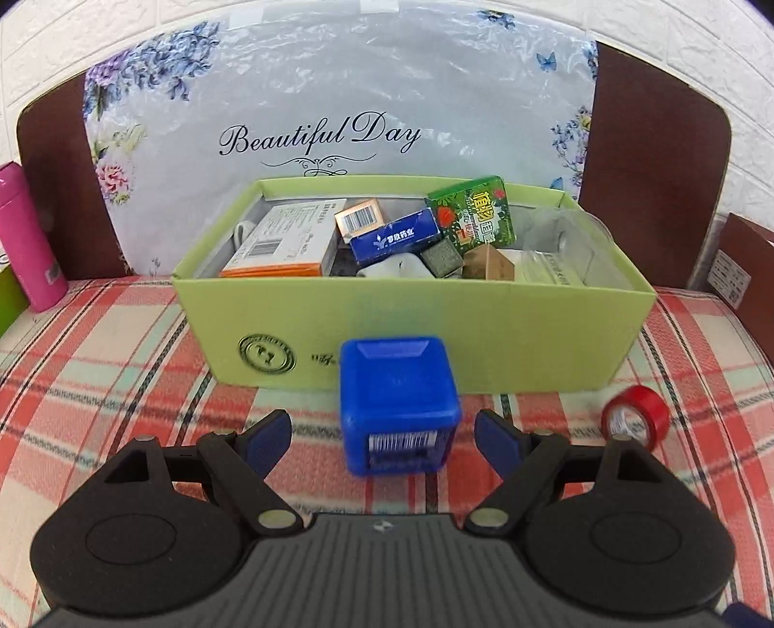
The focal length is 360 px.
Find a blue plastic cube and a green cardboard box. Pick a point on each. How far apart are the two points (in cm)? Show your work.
Blue plastic cube: at (397, 387), depth ≈ 16.3 cm
Green cardboard box: at (532, 338), depth ≈ 19.0 cm
Offset across the image ≈ 8.0 cm
Depth offset = 19.0 - 16.3 = 2.7 cm
Distance = sqrt(offset across the image^2 + depth offset^2) = sqrt(8.0^2 + 2.7^2) = 8.4 cm
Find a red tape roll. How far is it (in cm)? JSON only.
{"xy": [636, 416], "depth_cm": 17.2}
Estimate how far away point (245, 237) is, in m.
0.241
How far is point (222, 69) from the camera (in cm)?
22.1
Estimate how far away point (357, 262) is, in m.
0.227
